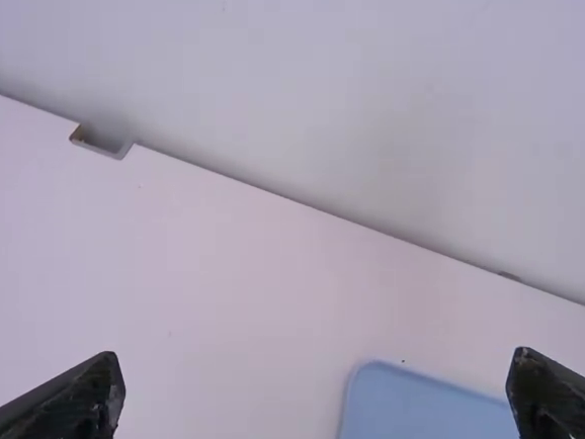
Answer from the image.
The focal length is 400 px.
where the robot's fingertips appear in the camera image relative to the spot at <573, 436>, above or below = above
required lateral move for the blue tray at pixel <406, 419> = right
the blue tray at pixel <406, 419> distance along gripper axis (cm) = 20.8
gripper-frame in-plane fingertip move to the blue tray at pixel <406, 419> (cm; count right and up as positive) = 9.3, -28.0
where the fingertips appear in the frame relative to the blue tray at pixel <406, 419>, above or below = above
